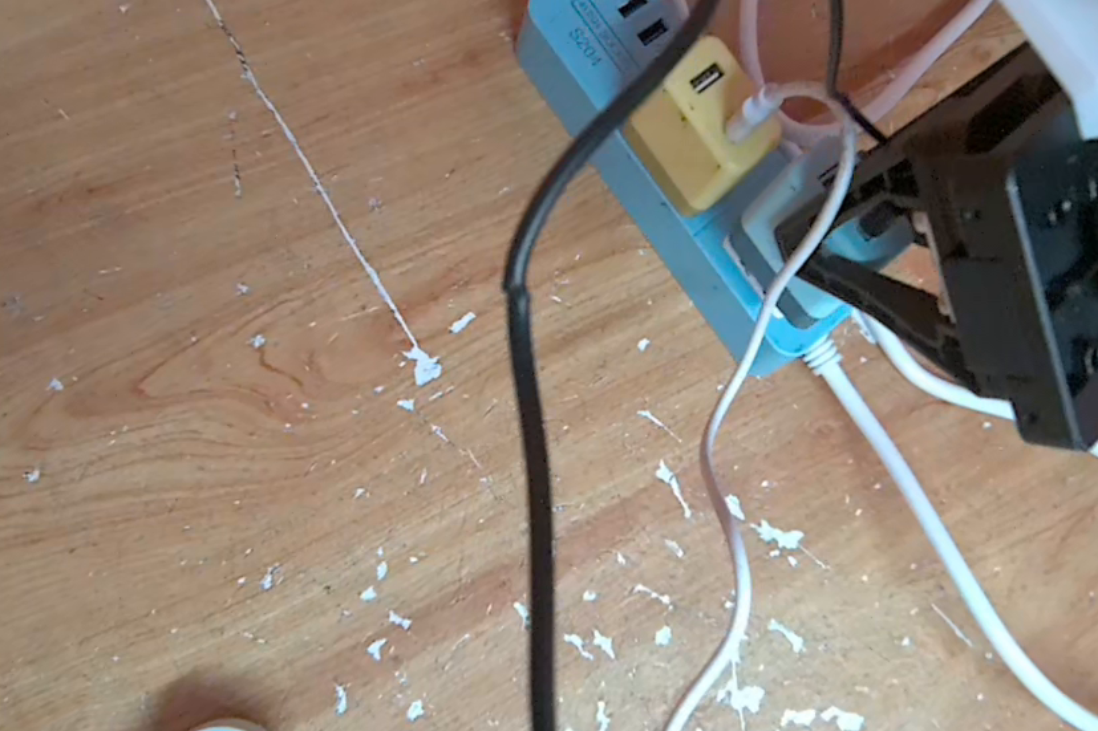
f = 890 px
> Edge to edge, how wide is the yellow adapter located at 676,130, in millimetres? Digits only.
43
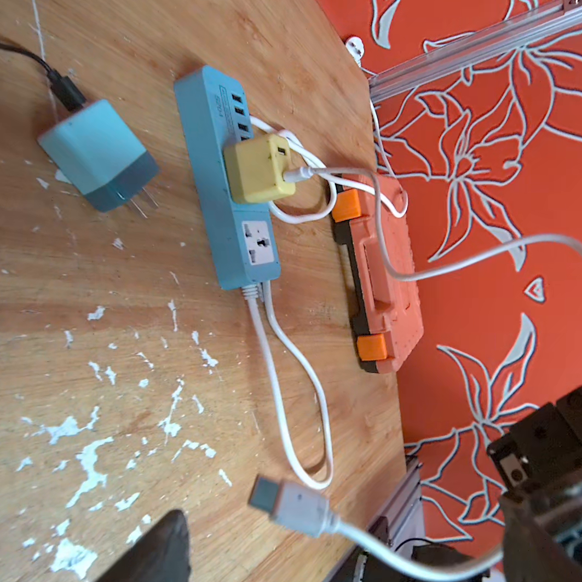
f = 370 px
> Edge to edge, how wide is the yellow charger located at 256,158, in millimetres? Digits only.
50
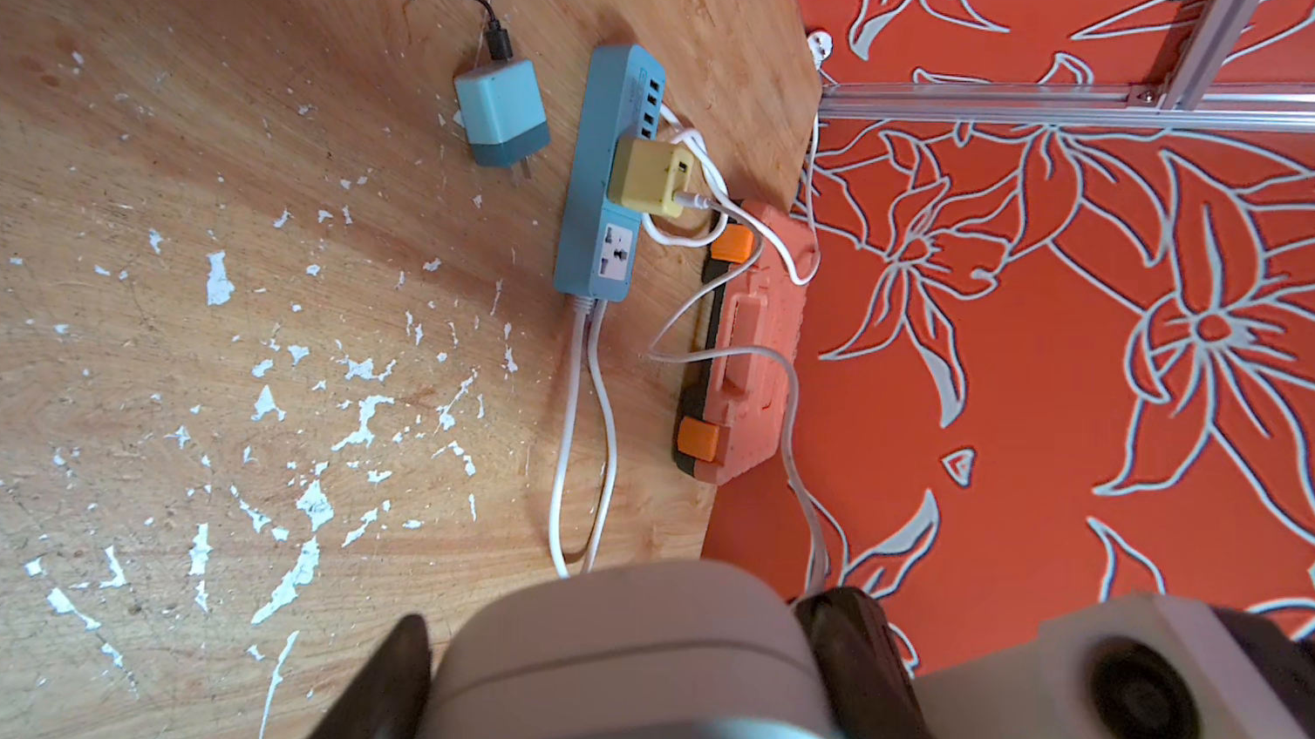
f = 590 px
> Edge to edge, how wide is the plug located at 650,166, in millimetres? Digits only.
49
